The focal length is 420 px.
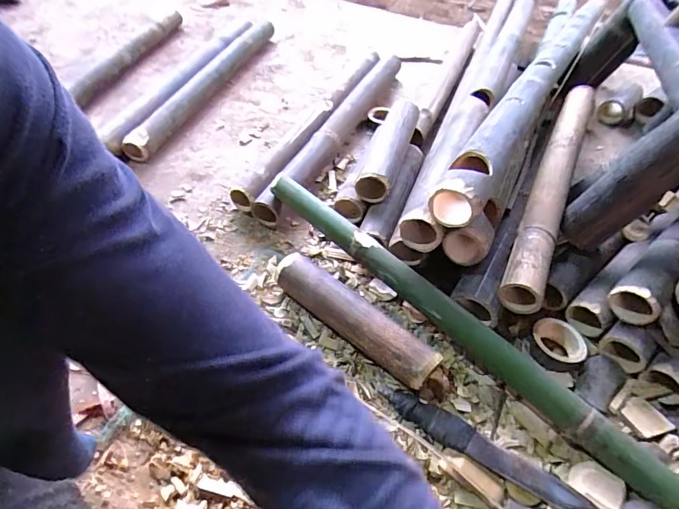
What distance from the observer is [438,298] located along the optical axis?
56.8cm

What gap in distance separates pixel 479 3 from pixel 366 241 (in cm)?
189.7

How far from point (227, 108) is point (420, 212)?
59.8 centimetres

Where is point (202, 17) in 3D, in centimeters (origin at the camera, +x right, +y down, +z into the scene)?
(-40.6, -70.3, 124.2)

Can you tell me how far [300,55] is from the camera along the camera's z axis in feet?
3.806

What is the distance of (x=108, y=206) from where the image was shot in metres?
0.174

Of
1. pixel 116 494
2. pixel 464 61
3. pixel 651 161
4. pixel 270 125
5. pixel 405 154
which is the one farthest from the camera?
pixel 464 61

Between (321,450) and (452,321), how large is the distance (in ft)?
1.241

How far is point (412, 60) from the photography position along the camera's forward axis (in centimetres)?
116.2

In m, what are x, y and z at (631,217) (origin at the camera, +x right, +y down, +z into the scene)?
(0.408, -0.052, 0.585)

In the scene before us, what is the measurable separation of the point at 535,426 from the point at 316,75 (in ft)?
3.047

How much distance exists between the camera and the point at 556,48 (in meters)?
0.982

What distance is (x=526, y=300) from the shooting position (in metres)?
0.556

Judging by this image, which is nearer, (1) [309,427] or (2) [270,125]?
(1) [309,427]

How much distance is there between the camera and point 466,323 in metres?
0.549

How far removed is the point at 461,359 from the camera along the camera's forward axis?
59.0cm

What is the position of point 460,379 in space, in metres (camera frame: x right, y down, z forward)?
(0.165, 0.169, 0.569)

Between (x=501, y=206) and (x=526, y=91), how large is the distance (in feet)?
0.797

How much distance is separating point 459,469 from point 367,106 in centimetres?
75.7

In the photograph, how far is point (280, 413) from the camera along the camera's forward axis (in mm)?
220

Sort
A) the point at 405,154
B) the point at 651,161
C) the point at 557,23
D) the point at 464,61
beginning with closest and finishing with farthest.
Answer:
1. the point at 651,161
2. the point at 405,154
3. the point at 464,61
4. the point at 557,23

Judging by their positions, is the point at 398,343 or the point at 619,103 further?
the point at 619,103

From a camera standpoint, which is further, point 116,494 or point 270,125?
point 270,125
